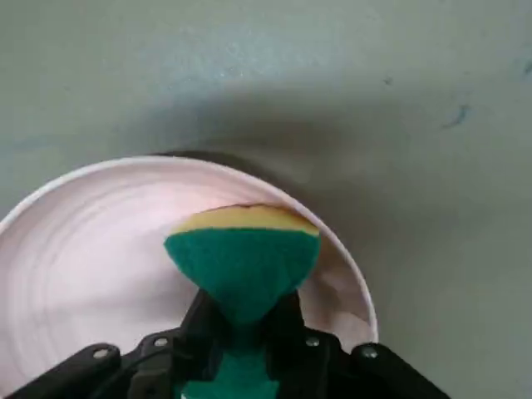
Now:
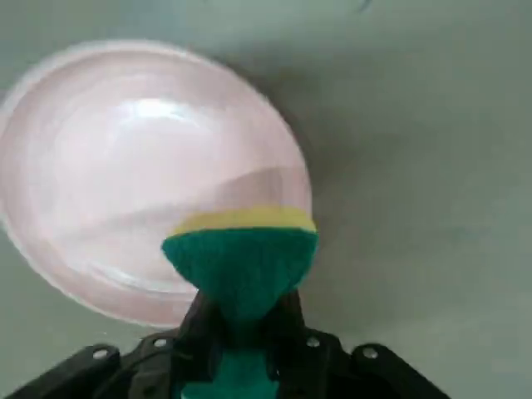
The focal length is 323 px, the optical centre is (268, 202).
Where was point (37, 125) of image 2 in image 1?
[46, 239]
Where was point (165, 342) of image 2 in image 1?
on the gripper
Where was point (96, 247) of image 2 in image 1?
hidden
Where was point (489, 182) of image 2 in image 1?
out of view
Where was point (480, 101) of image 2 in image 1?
out of view
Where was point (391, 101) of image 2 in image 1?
[477, 234]
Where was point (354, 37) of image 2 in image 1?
[438, 162]
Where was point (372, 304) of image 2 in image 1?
out of view
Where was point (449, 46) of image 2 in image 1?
out of view
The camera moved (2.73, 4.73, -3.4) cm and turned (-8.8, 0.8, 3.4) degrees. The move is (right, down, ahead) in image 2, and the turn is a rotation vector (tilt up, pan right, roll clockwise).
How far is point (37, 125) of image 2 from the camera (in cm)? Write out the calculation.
In image 1: (46, 239)
Lens distortion: small
With the camera's turn undone = (46, 239) rotated by (8.8, -0.8, -3.4) degrees = (42, 203)
Shift in y = 203 − 125 = 78 px
Pixels from centre = 203 − 202 = 1 px
Depth = (focal length × move down − pixels from centre × move ahead) / shift = (323 × 4.73 − 1 × (-3.4)) / 78 = (1527.79 − (-3.4)) / 78 = 1531.19 / 78 = 19.6 cm
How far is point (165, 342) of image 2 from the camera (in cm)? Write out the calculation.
In image 1: it moves with the camera, so can't triangulate
Depth ≈ 10.4 cm
